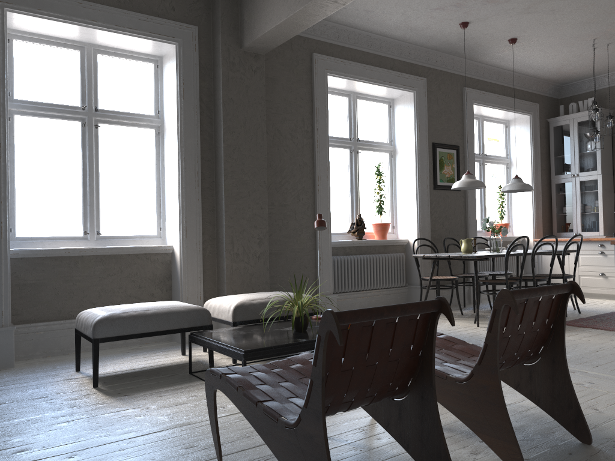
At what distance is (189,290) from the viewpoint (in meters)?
4.93

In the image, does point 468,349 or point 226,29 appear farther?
point 226,29

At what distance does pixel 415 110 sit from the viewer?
675cm

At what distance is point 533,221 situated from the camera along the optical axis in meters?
8.22

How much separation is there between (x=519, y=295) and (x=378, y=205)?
4642mm

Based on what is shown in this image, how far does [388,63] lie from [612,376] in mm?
4443

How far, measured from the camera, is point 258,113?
5215mm

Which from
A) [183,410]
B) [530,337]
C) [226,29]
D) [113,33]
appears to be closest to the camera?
[530,337]

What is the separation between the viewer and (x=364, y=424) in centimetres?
264

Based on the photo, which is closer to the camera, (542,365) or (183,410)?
(542,365)

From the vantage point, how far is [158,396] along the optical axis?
3216mm

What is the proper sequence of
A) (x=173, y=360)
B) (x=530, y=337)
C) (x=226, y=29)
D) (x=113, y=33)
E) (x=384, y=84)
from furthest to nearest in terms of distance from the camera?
(x=384, y=84)
(x=226, y=29)
(x=113, y=33)
(x=173, y=360)
(x=530, y=337)

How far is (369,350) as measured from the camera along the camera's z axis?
5.86 ft

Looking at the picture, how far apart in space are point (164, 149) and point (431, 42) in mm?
3485

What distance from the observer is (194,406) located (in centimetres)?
301

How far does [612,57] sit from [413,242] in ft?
12.6

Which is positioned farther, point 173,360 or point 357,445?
point 173,360

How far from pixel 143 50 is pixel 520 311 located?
4.33 meters

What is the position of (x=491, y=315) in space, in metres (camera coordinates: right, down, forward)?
(0.65, 0.34, 2.14)

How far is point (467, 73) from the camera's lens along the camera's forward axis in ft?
24.2

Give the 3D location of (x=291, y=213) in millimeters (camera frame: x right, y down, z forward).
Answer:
(-412, -182, 5642)

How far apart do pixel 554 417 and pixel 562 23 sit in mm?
5044

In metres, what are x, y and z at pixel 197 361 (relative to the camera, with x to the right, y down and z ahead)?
(-1.03, 1.02, 4.14)
